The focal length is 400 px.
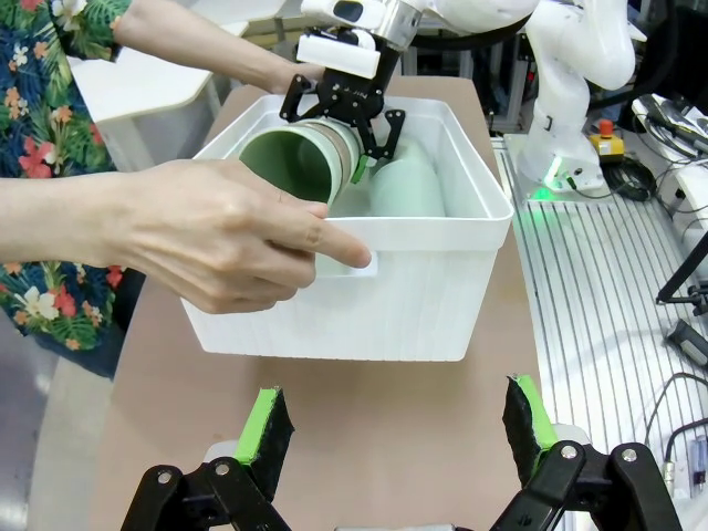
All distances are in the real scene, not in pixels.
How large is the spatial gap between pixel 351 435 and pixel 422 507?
0.122m

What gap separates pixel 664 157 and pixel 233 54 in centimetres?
100.1

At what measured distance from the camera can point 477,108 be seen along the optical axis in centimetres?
81.7

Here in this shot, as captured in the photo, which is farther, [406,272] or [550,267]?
[550,267]

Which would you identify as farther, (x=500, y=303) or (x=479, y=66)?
(x=479, y=66)

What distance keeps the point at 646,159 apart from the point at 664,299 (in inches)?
20.78

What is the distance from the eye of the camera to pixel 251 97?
0.916 metres

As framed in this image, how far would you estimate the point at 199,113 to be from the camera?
235.0cm

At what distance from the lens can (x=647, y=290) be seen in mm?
681

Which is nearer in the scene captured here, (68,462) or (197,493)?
(197,493)

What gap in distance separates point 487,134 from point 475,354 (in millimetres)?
481

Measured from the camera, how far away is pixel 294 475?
1.425 ft

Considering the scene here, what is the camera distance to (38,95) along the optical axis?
1.186ft

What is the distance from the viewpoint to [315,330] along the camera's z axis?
332mm

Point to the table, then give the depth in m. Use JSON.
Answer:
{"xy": [376, 444], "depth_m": 0.450}

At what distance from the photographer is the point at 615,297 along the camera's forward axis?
0.682 meters

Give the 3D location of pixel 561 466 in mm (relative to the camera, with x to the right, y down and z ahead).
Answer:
(48, 45, 78)

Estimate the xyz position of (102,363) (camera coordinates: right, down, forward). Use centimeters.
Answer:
(-44.9, 16.1, 60.3)
